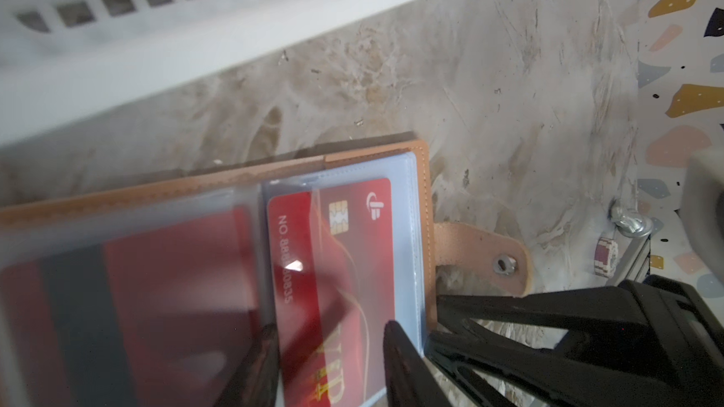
### By how much, and which way, is the white slotted basket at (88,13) off to the side of the gripper, in m? Tell me briefly.
0.059 metres to the left.

### Can you tell me the distance from the gripper's fingers to the red VIP credit card at (329,226), in m? Tell me briefly.
My estimate: 0.035 metres.

### How far is the white slotted basket in front of your fingers, counting only the direction they point, in m? Tell me briefly.
About 0.015 metres along the axis.

